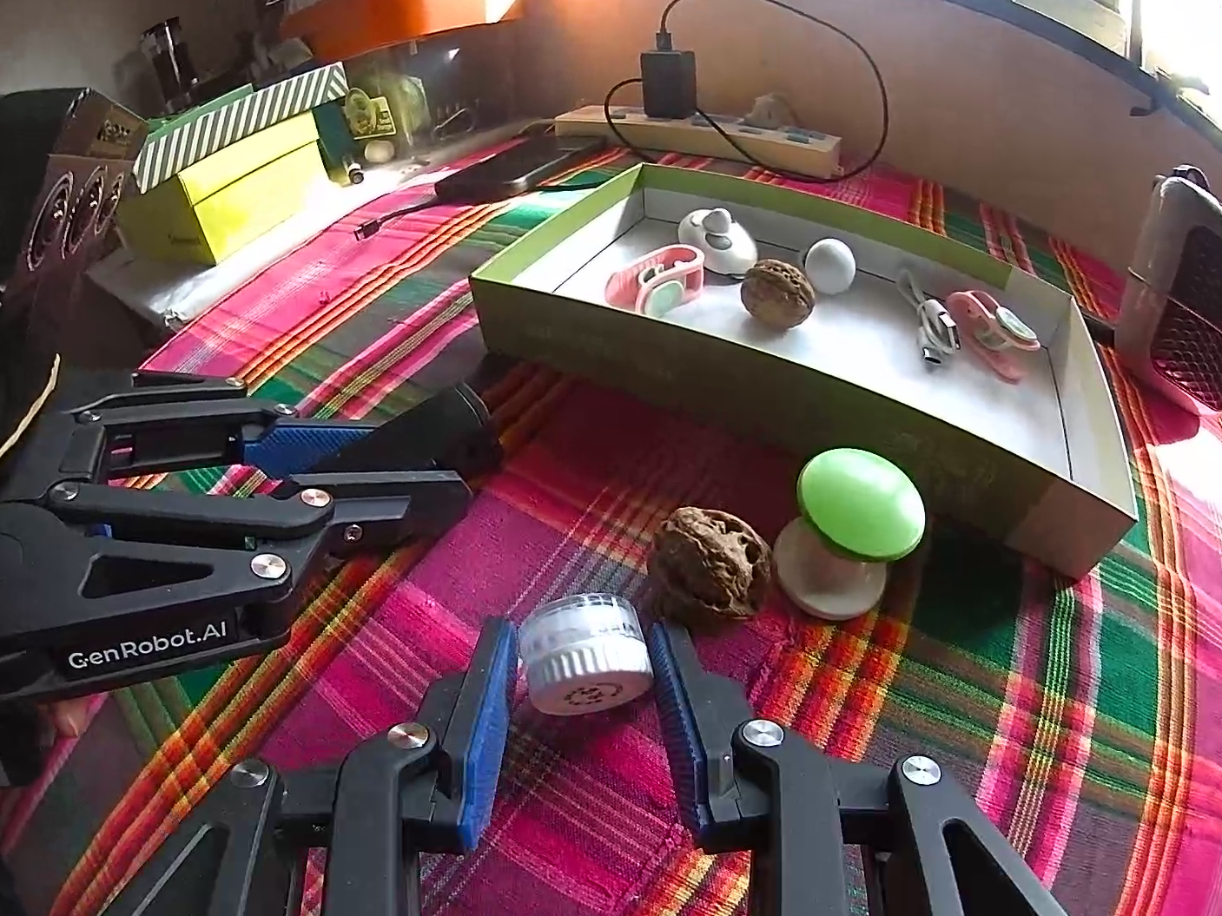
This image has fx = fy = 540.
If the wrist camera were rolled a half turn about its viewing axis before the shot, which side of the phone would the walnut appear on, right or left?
left

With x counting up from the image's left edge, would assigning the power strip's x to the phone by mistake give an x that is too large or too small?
too large

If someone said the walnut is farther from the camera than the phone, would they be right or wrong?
wrong

